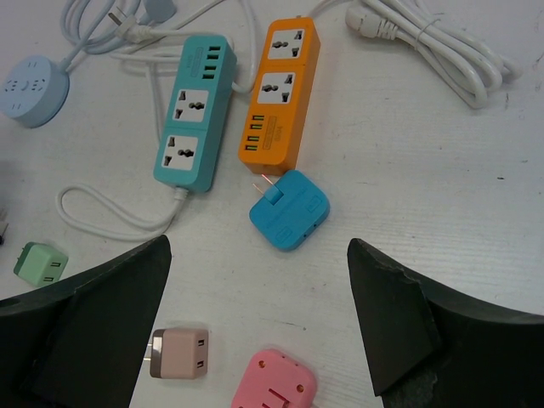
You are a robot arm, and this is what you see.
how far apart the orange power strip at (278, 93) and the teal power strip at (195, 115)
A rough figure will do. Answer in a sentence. The orange power strip at (278, 93) and the teal power strip at (195, 115) sit about 8 cm from each other.
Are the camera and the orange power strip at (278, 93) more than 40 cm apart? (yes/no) no
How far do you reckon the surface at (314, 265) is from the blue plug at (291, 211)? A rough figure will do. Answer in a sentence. The surface at (314, 265) and the blue plug at (291, 211) are 5 cm apart.
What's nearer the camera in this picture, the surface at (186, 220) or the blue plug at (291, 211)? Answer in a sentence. Between the blue plug at (291, 211) and the surface at (186, 220), the nearer to the camera turns out to be the blue plug at (291, 211).
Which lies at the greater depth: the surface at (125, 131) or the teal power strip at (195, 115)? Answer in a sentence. Of the surface at (125, 131) and the teal power strip at (195, 115), the camera is farther from the surface at (125, 131).
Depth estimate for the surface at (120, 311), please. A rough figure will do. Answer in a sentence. The camera is separated from the surface at (120, 311) by 10 cm.
